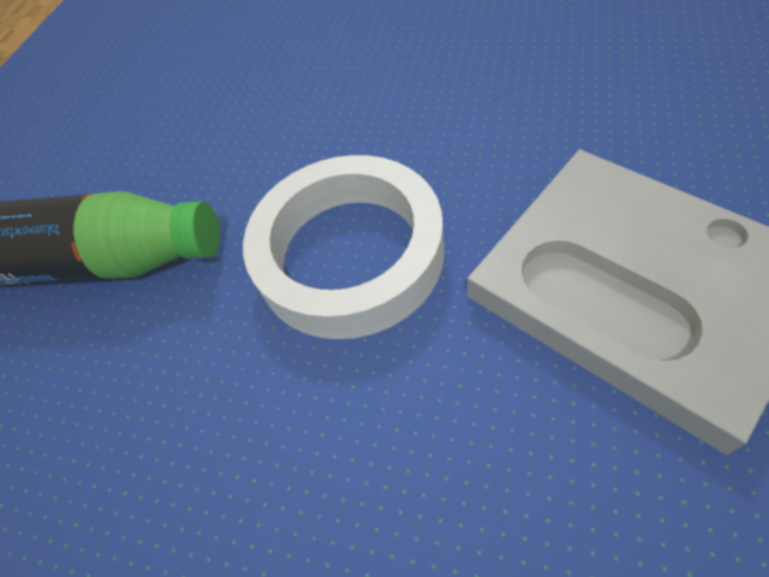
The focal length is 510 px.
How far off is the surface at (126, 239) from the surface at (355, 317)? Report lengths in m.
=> 0.127
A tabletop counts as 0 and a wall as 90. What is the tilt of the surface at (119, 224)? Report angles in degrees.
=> 31
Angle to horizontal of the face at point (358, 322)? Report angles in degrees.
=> 90
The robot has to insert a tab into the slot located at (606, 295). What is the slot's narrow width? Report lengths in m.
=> 0.036
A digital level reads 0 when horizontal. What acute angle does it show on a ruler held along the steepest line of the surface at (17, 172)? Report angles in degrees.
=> 0
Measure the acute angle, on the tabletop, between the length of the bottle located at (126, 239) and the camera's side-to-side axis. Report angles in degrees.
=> 2
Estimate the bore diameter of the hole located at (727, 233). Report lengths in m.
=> 0.017
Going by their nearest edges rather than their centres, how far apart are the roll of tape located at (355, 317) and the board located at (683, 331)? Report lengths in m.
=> 0.018
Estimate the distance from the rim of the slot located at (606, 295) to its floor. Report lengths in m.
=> 0.010
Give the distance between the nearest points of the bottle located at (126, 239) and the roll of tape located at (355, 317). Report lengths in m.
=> 0.022
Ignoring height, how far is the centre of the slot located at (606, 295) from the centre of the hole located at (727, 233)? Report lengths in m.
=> 0.067
